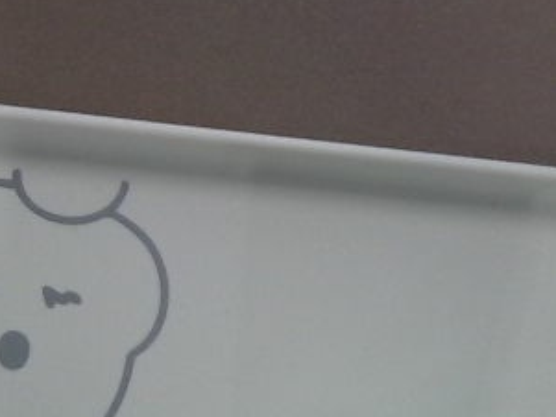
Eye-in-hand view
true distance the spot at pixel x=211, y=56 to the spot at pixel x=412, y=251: 3 inches
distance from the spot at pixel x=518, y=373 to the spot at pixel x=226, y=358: 3 inches
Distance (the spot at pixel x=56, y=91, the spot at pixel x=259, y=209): 2 inches
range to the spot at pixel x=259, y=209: 8 inches
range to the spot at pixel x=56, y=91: 8 inches
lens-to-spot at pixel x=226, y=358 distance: 8 inches
